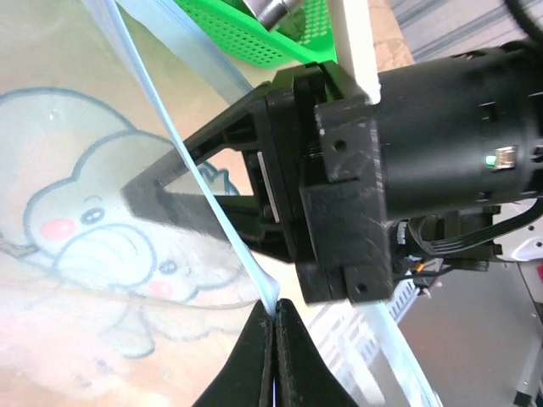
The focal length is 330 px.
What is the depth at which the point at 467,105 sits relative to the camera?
10.1 centimetres

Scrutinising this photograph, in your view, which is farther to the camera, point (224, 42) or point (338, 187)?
point (224, 42)

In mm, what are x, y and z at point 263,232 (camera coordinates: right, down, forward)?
(-2, 12, 131)

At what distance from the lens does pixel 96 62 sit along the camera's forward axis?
302 millimetres

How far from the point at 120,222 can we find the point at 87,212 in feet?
0.094

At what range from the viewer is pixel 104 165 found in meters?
0.295

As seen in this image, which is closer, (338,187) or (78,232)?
(338,187)

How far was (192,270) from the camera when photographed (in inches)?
12.50

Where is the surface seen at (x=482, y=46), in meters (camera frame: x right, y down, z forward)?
(0.380, -0.275, 0.579)

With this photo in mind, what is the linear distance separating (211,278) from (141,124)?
0.527 feet

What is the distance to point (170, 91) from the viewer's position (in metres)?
0.340

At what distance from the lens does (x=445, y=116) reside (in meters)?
0.102

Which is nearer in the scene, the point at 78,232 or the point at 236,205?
the point at 236,205

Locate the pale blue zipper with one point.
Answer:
(209,194)

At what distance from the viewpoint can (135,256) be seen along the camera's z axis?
0.298 m

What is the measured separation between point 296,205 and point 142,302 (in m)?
0.243

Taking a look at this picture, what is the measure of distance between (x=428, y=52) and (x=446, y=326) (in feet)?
1.686

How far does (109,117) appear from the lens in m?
0.301

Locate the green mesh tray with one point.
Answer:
(254, 38)
